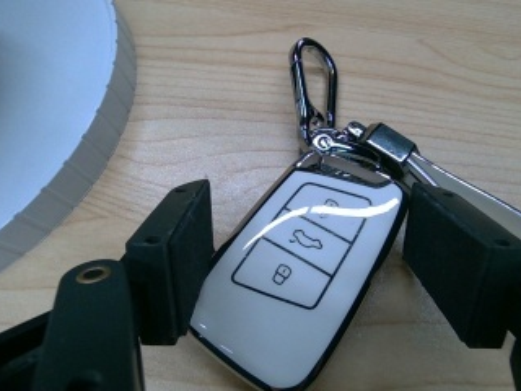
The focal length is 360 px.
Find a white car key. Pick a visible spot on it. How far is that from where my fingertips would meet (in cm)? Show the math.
Where the fingertips would meet: pixel (309, 216), depth ≈ 11.2 cm
White car key: pixel (300, 258), depth ≈ 9.2 cm
Forward = object depth - fingertip depth = 9.2 - 11.2 = -2.0 cm
Right of the fingertips ≈ -0.4 cm
Down from the fingertips ≈ 1.0 cm
Straight-line distance = √(forward² + right² + down²) = √((-2.0)² + (-0.4)² + 1.0²) = 2.3 cm
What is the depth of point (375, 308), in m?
0.103
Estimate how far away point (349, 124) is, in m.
0.113
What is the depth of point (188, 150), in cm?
12.5
